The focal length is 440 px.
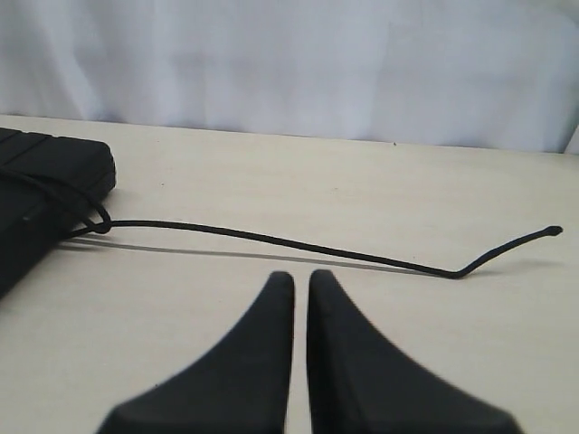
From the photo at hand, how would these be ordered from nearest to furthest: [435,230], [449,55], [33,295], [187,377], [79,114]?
[187,377], [33,295], [435,230], [449,55], [79,114]

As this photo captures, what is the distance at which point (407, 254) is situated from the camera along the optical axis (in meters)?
0.465

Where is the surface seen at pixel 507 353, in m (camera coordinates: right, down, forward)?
(0.175, 0.124, 0.359)

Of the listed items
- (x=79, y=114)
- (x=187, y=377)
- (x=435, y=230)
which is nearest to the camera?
(x=187, y=377)

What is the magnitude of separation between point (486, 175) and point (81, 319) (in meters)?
0.536

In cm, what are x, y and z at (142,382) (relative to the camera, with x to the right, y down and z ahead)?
(-10.4, 13.1, 31.9)

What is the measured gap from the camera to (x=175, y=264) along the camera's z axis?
432mm

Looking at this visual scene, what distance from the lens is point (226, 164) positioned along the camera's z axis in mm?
623

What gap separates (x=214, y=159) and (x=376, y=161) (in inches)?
9.29

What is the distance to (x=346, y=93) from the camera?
0.674m

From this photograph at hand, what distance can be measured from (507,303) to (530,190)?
253 mm

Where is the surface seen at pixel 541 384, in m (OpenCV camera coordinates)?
(0.188, 0.139, 0.335)

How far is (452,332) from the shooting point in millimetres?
376

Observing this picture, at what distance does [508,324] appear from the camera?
0.387 meters

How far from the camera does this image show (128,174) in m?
0.582

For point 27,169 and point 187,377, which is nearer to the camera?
point 187,377

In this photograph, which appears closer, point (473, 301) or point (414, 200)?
point (473, 301)

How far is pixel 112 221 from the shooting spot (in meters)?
0.442

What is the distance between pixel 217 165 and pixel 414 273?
0.310 metres

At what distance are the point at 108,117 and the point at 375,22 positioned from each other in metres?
0.443

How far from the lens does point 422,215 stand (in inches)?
20.99

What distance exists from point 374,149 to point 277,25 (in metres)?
0.233

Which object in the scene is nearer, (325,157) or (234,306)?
(234,306)
